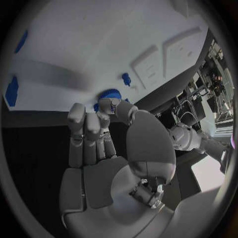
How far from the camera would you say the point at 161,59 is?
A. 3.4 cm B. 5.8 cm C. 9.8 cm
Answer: C
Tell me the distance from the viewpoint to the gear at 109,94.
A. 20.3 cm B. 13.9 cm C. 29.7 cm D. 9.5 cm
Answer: B
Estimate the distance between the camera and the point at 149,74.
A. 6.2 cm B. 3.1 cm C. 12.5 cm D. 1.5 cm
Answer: C
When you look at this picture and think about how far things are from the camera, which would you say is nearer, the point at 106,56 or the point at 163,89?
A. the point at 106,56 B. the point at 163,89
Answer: A
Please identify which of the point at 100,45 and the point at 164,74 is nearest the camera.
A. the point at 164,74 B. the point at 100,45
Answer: B
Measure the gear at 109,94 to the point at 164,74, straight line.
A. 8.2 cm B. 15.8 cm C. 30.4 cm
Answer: B
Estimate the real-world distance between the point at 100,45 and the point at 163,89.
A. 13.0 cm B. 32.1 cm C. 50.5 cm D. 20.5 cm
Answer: B
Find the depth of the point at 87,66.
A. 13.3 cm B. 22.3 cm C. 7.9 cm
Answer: C
